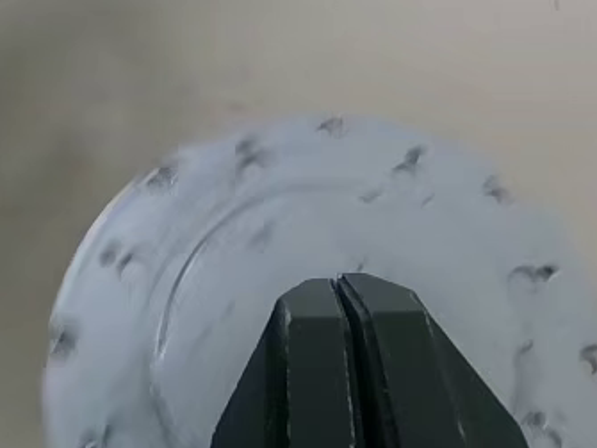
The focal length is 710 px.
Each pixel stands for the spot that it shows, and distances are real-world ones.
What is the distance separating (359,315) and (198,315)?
0.03 m

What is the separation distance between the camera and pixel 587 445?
103mm

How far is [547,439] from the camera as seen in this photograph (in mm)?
102

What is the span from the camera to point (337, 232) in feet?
0.36

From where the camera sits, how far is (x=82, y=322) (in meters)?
0.10

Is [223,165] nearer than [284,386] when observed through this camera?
No

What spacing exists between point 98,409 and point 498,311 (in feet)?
0.20

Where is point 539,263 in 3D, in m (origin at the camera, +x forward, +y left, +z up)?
(0.112, -0.038, -0.006)

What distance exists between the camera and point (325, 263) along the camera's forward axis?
0.350 feet

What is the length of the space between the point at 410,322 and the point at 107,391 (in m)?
0.05

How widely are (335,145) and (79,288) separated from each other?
4.7 centimetres

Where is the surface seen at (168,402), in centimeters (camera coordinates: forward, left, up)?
(9.8, 1.8, -2.5)

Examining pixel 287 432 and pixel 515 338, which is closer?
pixel 287 432

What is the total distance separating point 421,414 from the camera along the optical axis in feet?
0.22

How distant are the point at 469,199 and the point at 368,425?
5.6cm

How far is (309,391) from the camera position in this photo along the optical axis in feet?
0.23

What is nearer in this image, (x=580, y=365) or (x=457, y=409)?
(x=457, y=409)

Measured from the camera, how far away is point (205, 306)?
10.4 cm

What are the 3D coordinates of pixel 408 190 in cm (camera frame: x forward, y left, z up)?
(11.4, -1.8, 0.5)

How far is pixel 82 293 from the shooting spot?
10.5cm

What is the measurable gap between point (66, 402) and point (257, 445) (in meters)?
0.04
